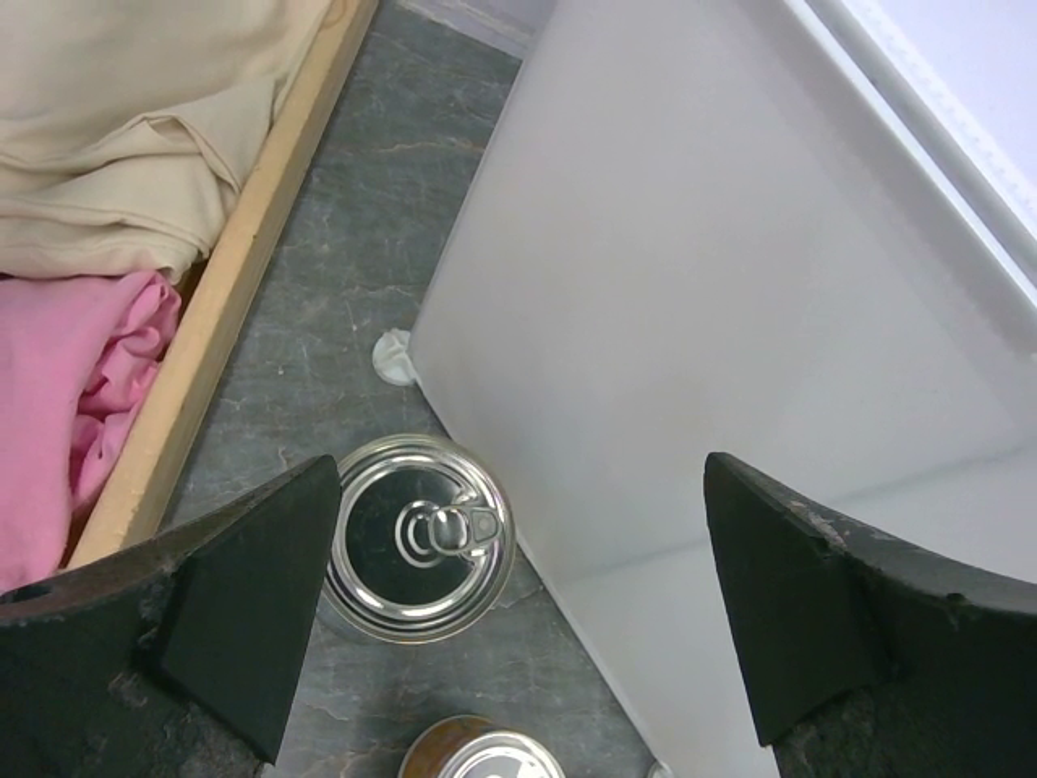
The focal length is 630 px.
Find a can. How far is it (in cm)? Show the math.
Position in the image: (423, 547)
Endpoints: (407, 642), (437, 439)
Size in pixels = sqrt((437 - 407)^2 + (642 - 439)^2) = 205 px
Actual size ≈ 8.3 cm
Depth = focal length * actual size / size in pixels = 630 * 8.3 / 205 = 25.5 cm
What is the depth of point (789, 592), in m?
0.099
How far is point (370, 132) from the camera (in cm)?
45.8
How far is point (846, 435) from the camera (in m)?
0.167
